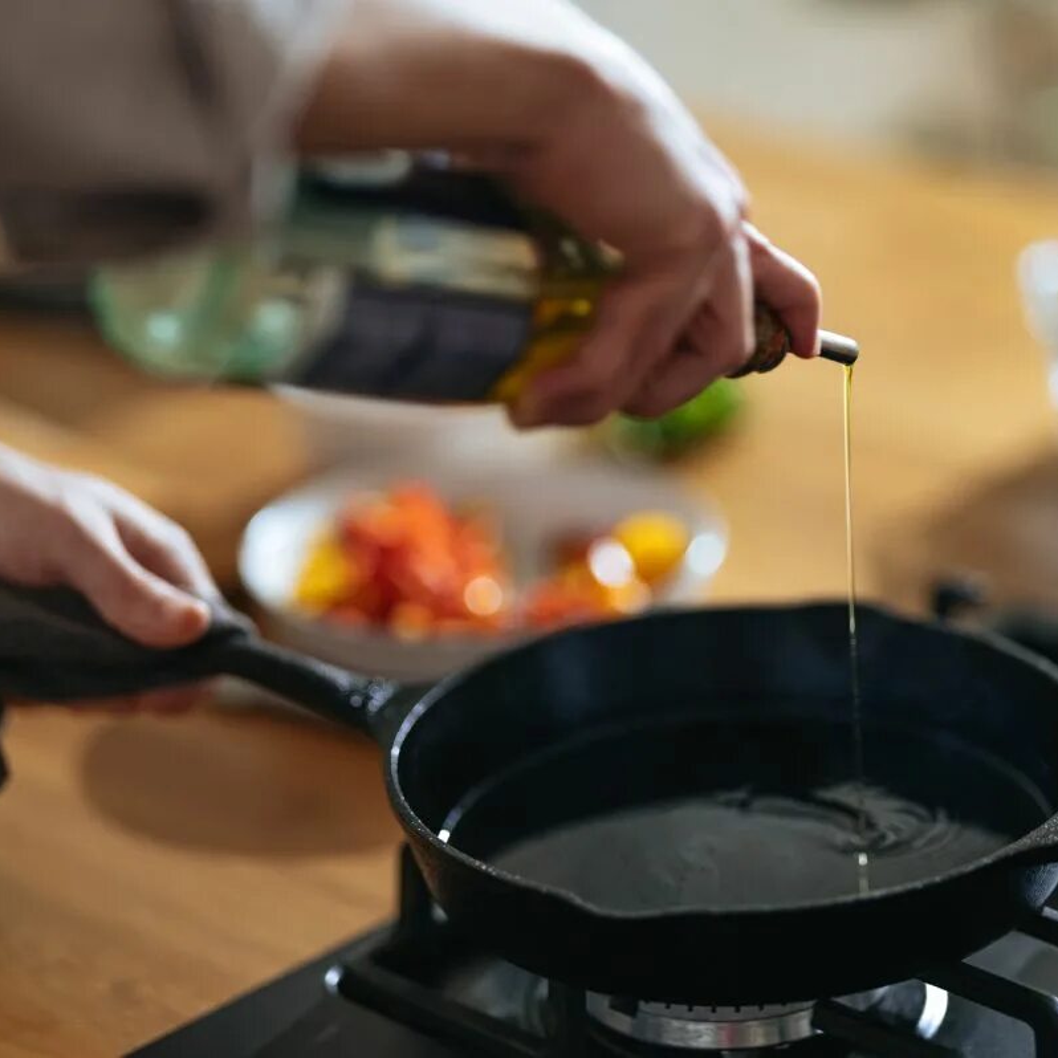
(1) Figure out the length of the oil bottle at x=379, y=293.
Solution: 0.29 m.
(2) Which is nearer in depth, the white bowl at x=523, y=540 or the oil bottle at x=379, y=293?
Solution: Pretty sure it's the oil bottle.
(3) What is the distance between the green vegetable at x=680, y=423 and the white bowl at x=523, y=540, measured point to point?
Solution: It's about 0.13 m.
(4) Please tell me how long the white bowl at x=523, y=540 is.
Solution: About 0.22 m, I think.
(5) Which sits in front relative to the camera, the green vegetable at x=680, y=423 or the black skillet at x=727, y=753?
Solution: I'd say the black skillet.
